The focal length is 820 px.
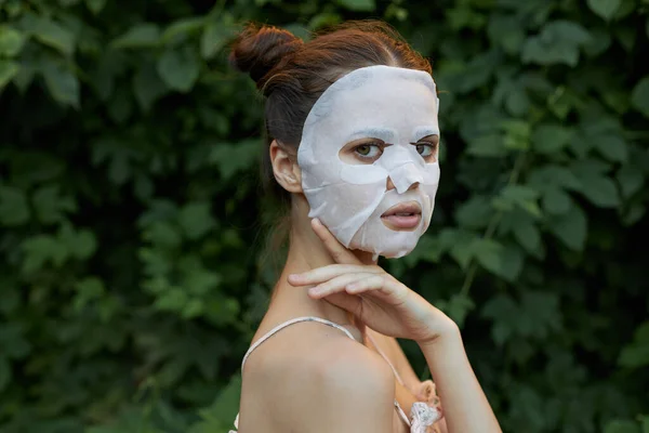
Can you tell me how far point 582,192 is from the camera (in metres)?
2.55

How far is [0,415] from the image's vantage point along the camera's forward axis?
3146 millimetres

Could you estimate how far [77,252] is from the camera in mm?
2953

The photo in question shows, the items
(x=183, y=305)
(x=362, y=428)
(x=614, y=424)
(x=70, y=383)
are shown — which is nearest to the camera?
(x=362, y=428)

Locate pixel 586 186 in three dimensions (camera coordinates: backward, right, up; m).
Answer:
(-2.55, 0.82, 0.09)

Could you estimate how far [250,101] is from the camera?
294 cm

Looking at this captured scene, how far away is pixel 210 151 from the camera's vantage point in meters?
2.97

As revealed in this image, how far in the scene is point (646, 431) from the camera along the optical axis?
2.05 metres

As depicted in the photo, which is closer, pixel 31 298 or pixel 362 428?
pixel 362 428

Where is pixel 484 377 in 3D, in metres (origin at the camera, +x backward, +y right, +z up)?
(-2.82, 0.55, -0.55)

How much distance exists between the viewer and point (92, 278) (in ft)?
9.84

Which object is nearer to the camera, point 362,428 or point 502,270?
point 362,428

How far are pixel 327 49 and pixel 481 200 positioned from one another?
116 centimetres

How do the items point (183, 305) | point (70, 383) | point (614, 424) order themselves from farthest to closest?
point (70, 383) > point (183, 305) > point (614, 424)

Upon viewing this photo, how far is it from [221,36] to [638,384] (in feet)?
6.04

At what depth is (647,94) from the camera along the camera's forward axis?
2.60 m

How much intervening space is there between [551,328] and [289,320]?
5.52 feet

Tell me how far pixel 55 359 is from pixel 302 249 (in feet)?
6.39

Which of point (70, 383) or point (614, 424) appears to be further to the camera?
point (70, 383)

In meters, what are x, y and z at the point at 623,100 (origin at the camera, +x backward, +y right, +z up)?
(-2.73, 1.00, 0.39)

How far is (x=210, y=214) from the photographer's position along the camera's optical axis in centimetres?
296

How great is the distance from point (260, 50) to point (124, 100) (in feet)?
4.59

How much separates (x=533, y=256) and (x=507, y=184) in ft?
1.20
